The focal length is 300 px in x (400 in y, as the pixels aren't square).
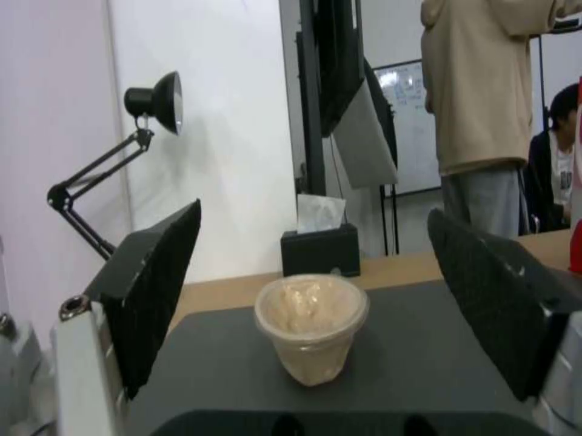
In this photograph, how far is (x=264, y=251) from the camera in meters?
0.93

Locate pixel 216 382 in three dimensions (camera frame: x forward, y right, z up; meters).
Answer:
(0.404, -0.101, -0.168)

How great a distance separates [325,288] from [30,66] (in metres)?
1.06

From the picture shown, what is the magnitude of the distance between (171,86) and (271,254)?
454mm

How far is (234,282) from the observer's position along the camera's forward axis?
88.4cm

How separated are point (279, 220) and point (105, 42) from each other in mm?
674

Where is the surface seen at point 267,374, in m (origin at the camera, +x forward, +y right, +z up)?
(0.402, -0.030, -0.159)

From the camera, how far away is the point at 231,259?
93.8cm

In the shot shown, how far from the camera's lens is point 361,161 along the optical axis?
2.08 meters

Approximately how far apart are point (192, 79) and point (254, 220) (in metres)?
0.38

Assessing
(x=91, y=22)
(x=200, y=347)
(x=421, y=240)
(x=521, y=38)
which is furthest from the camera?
(x=421, y=240)

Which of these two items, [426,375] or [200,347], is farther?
[200,347]

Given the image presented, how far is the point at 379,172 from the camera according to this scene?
1.97 metres

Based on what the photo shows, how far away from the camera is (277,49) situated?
89.8cm

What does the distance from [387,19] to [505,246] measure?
3.27 m

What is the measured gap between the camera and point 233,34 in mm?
903

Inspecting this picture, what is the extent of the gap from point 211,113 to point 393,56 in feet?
8.28

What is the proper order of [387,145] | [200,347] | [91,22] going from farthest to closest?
1. [387,145]
2. [91,22]
3. [200,347]

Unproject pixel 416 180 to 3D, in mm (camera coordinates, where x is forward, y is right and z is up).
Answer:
(2812, 1220, 282)

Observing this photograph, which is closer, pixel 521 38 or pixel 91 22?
pixel 91 22

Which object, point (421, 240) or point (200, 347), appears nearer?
point (200, 347)

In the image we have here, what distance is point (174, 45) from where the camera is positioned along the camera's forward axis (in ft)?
2.99

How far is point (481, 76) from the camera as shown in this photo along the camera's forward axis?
3.863ft
